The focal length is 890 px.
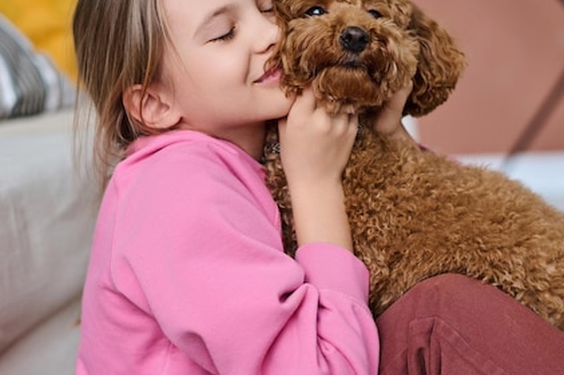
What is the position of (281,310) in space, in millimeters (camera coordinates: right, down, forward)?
(-1, 114, 826)

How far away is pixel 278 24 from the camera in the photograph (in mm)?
984

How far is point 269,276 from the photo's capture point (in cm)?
84

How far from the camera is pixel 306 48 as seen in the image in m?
0.91

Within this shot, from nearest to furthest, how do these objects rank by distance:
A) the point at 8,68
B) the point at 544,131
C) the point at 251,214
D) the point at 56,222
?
the point at 251,214
the point at 56,222
the point at 8,68
the point at 544,131

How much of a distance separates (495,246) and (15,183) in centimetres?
71

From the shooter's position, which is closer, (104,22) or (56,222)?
(104,22)

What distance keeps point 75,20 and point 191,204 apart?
0.37m

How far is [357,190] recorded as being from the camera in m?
1.00

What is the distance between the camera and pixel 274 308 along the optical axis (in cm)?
82

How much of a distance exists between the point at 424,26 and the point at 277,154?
0.74 feet

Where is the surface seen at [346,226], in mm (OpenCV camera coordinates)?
(70, 42, 959)

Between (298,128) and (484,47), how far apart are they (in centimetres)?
218

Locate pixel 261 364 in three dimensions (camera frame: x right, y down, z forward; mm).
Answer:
(-19, 167, 840)

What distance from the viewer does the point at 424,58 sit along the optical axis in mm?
1019

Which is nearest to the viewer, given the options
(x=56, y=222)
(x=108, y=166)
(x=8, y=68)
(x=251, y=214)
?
(x=251, y=214)

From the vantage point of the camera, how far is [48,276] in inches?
52.6

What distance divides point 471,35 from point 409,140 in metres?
2.04

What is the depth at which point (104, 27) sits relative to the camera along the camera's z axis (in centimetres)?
104

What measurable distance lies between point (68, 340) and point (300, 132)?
2.19ft

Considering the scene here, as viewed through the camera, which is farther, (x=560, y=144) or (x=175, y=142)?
(x=560, y=144)

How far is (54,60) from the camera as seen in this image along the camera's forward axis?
2205 millimetres

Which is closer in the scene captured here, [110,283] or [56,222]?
[110,283]
